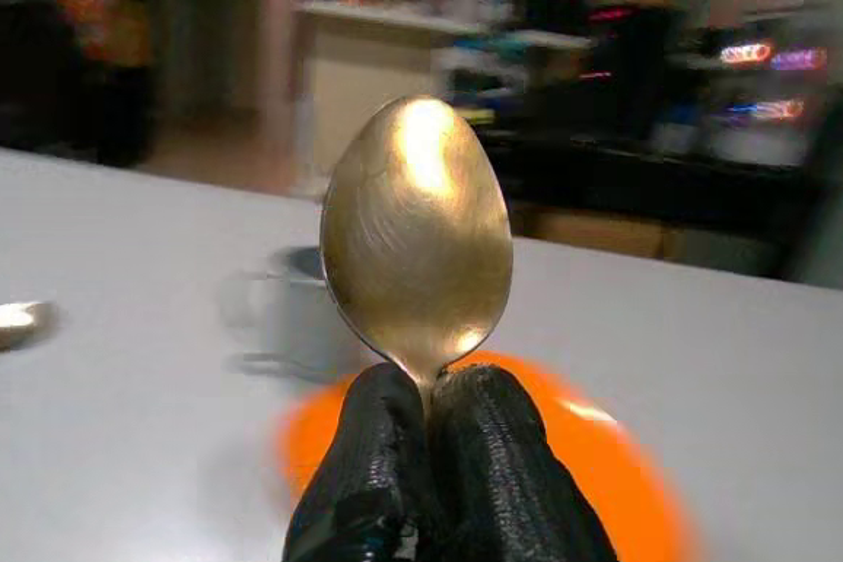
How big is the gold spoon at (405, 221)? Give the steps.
True size ≈ 4.6 cm
Endpoints: (347, 149), (493, 329)
Size in the image = √((493 - 347)² + (329 - 149)²) = 232 px
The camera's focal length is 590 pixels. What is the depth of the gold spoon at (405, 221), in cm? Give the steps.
Depth = focal length · true size / size in the image = 590 · 4.6 / 232 = 11.7 cm
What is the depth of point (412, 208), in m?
0.115
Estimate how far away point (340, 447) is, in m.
0.070
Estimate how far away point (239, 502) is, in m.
0.324
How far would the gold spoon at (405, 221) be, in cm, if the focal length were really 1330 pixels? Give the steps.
Depth = focal length · true size / size in the image = 1330 · 4.6 / 232 = 26.4 cm
